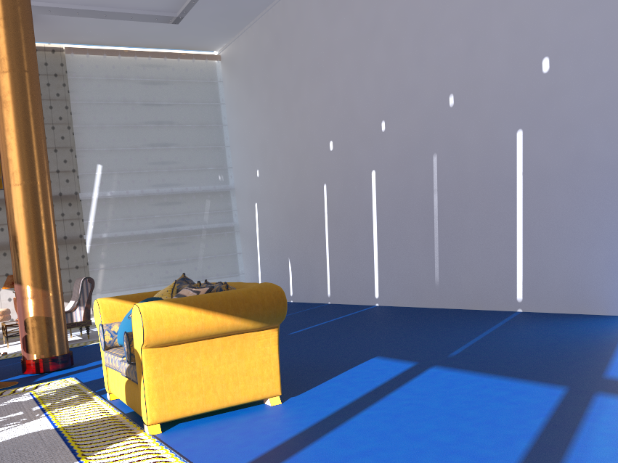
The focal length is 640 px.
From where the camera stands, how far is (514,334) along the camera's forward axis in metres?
6.16

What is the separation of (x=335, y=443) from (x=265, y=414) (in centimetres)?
90

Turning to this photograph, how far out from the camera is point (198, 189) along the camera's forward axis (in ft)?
48.0

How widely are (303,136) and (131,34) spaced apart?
4475 mm

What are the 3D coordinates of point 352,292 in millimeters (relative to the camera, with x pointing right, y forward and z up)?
(745, 10988, -1037)

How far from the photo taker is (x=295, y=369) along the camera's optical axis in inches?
224

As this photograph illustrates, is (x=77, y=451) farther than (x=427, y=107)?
No

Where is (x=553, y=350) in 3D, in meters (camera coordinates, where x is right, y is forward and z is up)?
(1.98, 5.20, -0.97)

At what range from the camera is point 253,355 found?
4.35 metres

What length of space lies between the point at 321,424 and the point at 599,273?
13.9 feet

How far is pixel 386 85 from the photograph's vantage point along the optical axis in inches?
380

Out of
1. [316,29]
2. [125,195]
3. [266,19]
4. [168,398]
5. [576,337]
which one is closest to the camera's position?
[168,398]

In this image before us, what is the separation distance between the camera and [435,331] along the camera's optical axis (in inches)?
274

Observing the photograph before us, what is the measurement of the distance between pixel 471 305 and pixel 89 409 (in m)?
5.22

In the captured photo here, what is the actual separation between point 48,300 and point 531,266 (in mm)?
5535

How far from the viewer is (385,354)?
19.4ft

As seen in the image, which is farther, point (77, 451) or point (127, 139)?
point (127, 139)

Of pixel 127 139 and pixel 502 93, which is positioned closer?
pixel 502 93

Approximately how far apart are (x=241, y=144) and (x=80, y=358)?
7.45m

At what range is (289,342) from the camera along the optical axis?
7.40 meters

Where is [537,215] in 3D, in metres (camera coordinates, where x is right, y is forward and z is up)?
(2.62, 7.40, 0.19)

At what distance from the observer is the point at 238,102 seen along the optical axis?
47.4 feet

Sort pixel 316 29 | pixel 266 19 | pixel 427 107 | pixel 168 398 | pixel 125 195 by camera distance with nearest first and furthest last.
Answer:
1. pixel 168 398
2. pixel 427 107
3. pixel 316 29
4. pixel 266 19
5. pixel 125 195
